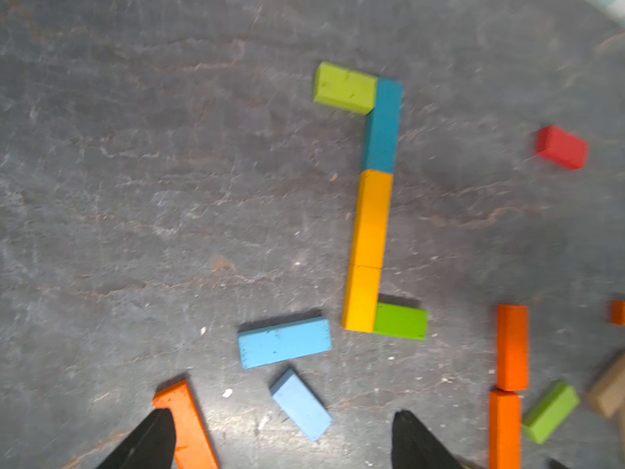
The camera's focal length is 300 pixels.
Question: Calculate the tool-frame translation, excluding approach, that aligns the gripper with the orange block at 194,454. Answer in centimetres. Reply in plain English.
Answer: To line the gripper up with the orange block at 194,454 in its own frame, it should move 7.3cm left and 16.7cm down.

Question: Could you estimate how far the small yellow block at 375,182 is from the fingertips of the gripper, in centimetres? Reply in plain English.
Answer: The small yellow block at 375,182 lies roughly 25.6cm from the fingertips.

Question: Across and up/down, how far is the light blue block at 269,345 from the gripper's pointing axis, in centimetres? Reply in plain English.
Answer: The sideways and vertical offset from the gripper's axis to the light blue block at 269,345 is 1.0cm left and 10.1cm down.

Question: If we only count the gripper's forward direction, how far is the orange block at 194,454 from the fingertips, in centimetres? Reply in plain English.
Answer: Only counting the approach direction, the orange block at 194,454 is forward of the fingertip plane by 9.4cm.

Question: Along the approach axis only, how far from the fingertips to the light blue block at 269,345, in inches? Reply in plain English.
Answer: Moving straight along its axis, the tool tip reaches the level of the light blue block at 269,345 after 5.8in.

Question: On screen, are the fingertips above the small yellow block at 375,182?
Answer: No.

